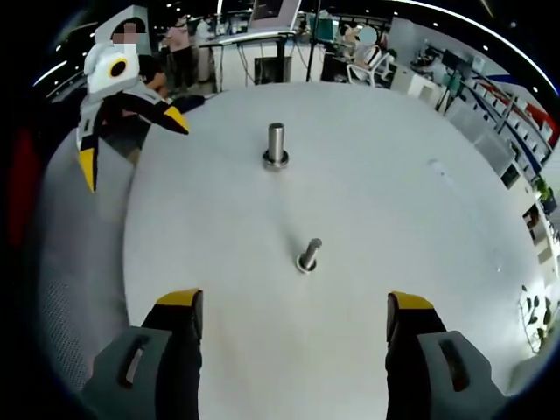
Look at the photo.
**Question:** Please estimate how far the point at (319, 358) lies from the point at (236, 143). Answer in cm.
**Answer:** Approx. 31.2 centimeters

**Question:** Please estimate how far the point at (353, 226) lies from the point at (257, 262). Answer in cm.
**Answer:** Approx. 11.7 centimeters

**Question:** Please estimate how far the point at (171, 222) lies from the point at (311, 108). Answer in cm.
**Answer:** Approx. 36.8 centimeters

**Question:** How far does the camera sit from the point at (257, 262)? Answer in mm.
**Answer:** Approx. 181 millimeters

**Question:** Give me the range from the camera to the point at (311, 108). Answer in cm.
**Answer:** Approx. 37.4 centimeters

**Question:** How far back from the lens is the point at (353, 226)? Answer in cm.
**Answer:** Approx. 20.9 centimeters

